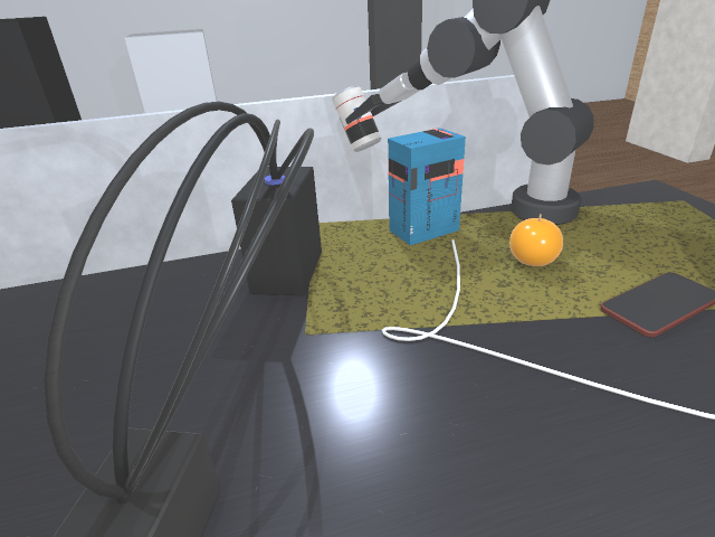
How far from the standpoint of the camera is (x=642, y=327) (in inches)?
21.17

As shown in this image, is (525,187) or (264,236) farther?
(525,187)

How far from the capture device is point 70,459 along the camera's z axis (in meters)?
0.266

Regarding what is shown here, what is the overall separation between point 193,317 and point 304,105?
0.603 m

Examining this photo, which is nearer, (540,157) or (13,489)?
(13,489)

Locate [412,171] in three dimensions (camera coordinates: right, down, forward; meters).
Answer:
(0.081, -0.141, 0.686)

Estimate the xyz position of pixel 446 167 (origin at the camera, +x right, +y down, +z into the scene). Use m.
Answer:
(0.135, -0.153, 0.712)

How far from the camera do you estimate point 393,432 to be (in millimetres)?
440

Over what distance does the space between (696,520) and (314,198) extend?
1.777 feet

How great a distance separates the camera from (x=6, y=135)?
2.989 feet

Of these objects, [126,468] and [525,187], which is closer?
[126,468]

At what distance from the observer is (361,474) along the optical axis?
403mm

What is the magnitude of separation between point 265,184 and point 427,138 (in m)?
0.258

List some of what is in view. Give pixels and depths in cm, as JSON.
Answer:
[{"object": "phone", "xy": [659, 303], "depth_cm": 57.4}, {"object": "can", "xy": [362, 125], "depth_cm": 97.3}, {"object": "box", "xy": [425, 184], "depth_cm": 70.7}]

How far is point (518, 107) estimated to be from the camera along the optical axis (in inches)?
46.26

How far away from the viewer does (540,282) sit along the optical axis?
64.1 cm

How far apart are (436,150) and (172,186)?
2.078 feet

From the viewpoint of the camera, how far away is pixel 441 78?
80.7 centimetres
